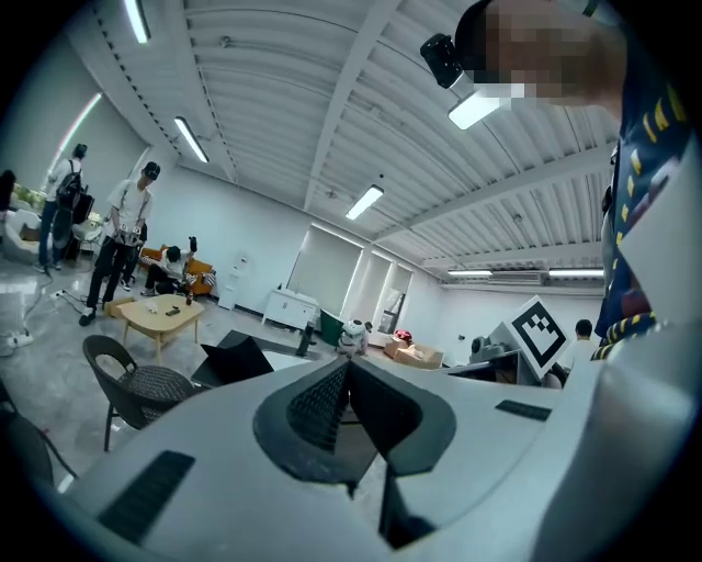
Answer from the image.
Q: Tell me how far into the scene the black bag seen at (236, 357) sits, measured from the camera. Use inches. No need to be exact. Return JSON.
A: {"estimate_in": 20}
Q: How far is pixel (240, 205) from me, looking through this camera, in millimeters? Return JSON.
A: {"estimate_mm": 3390}
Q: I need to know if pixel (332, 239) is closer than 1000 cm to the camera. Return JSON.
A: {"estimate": true}
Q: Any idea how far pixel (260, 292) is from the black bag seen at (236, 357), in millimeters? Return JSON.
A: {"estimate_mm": 3526}
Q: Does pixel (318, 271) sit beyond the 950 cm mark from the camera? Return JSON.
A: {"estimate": false}
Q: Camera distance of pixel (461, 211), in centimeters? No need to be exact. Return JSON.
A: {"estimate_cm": 197}
